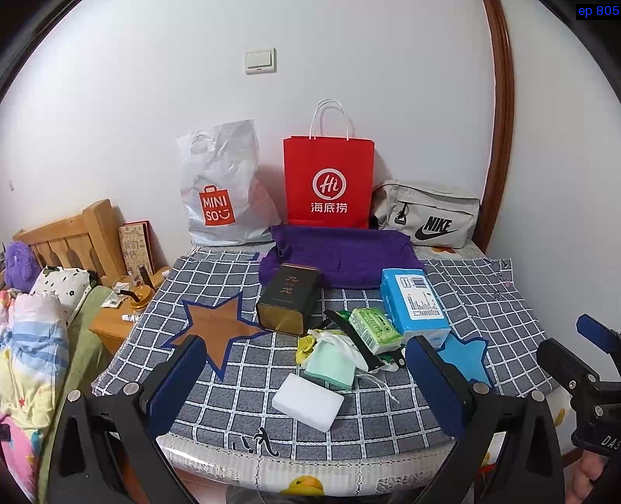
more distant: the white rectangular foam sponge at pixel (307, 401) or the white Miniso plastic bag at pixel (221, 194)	The white Miniso plastic bag
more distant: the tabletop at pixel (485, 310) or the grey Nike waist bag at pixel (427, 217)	The grey Nike waist bag
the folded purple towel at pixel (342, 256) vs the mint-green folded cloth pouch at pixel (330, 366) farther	The folded purple towel
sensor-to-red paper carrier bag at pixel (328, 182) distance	579 mm
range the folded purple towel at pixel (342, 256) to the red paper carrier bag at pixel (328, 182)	192 mm
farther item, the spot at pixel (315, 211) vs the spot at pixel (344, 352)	The spot at pixel (315, 211)
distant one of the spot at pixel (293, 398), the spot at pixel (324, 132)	The spot at pixel (324, 132)
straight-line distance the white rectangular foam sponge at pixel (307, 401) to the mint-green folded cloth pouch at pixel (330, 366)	62 mm
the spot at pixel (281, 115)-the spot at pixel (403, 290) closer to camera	The spot at pixel (403, 290)
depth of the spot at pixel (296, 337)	389 mm
